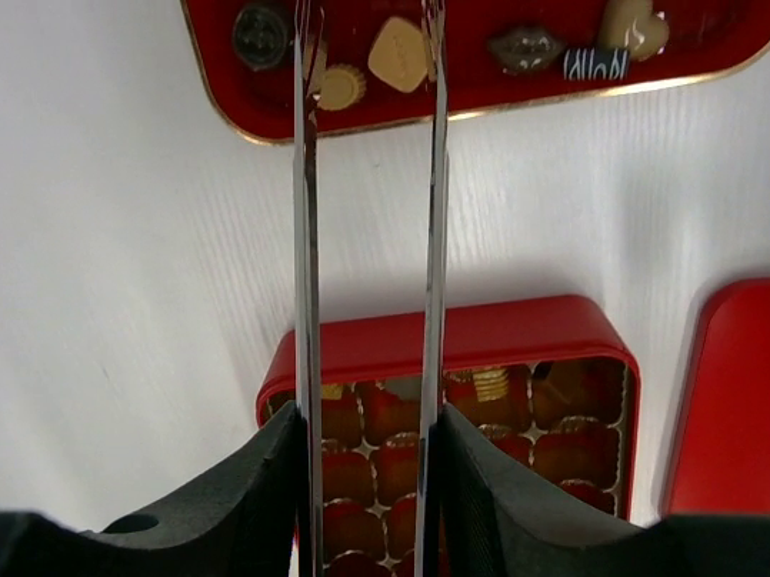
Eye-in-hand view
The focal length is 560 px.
need to line the fingers up with the red tray located at (717,36), which way, left or right? Format: JSON
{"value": "right"}

Operator check: the tan heart located at (632,27) left or right of TCP? Format: JSON
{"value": "right"}

Going 7 centimetres along the direction the fingers point: short of the tan heart located at (632,27) still? Format: JSON
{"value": true}

With 7.3 centimetres more along my pointing direction, would I still be short of the red tray located at (717,36)? Format: JSON
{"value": true}

